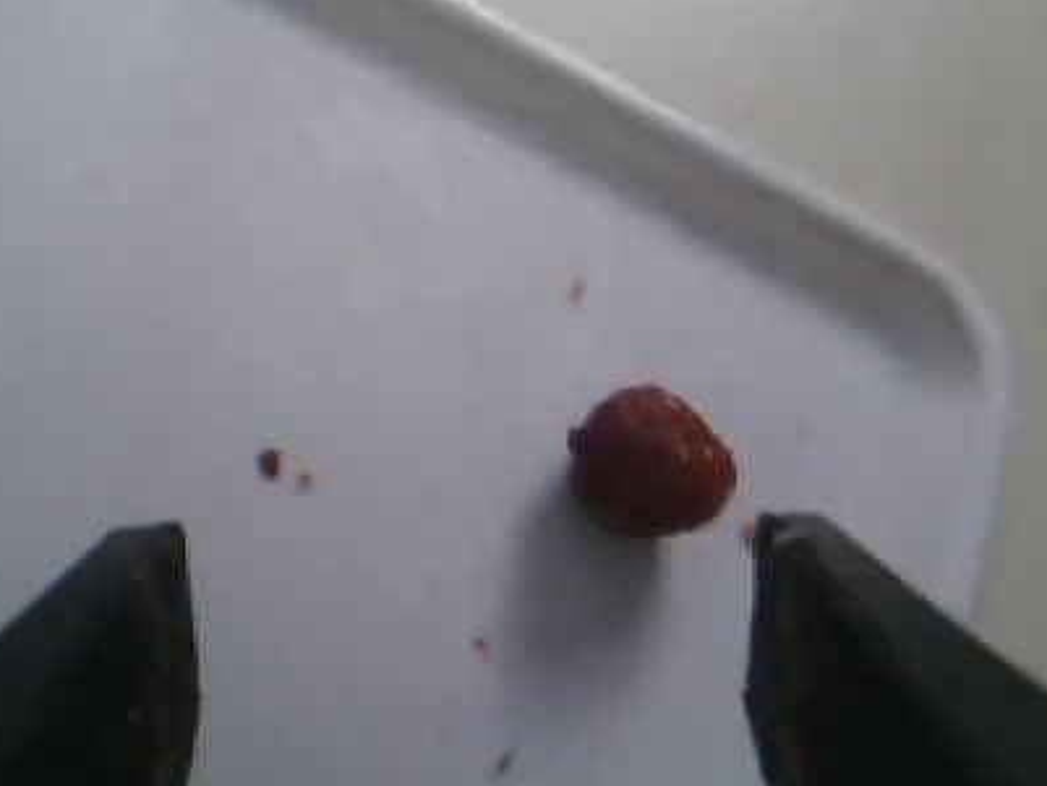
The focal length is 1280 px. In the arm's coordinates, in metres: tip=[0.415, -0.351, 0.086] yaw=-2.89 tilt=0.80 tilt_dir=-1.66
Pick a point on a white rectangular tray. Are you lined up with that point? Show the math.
White rectangular tray: at (19, 173)
Where the gripper would land, going straight down: (266, 686)
Gap right in the image ≈ -0.048 m
Gap up in the image ≈ 0.086 m
Image right, in the arm's axes = (cos(yaw), sin(yaw)) = (cos(-2.89), sin(-2.89)) = (-0.969, -0.249)
Image up, in the arm's axes = (-sin(yaw), cos(yaw)) = (0.249, -0.969)
Move = gap right × image right + gap up × image up = -0.048 × (-0.969, -0.249) + 0.086 × (0.249, -0.969) = (0.068, -0.071) m
Target = tip + move = (0.415, -0.351) + (0.068, -0.071) = (0.483, -0.422) m
Length of the move = √(0.068² + (-0.071)²) = 0.098 m
Lined up (within 0.02 m)? 0.098 ≥ 0.02, so no
